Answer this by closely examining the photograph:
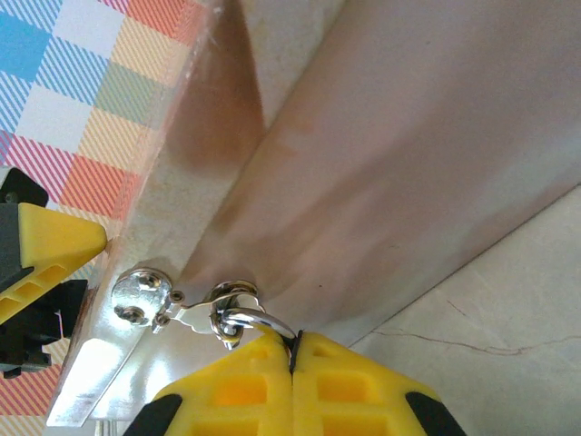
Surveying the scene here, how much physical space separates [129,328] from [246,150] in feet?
0.227

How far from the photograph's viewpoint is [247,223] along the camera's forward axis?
81mm

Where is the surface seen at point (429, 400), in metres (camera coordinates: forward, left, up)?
(0.061, -0.025, -0.031)

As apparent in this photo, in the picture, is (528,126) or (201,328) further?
(201,328)

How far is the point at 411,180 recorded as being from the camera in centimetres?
7.8

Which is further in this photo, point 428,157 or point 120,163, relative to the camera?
point 120,163

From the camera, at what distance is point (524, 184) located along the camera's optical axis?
0.268 ft

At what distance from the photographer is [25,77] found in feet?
1.858

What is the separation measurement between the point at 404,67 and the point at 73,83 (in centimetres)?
68.7

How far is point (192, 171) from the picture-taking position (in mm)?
69

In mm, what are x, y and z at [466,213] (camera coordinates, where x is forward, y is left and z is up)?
(87, -44, 1)

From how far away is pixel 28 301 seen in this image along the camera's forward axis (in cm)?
16.7

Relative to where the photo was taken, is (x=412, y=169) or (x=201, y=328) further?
(x=201, y=328)

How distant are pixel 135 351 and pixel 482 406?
0.101 metres

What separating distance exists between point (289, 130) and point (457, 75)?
3.1cm

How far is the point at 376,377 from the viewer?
0.224 ft

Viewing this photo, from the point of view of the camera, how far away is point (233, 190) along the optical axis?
2.89 inches

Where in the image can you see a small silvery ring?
[238, 313]
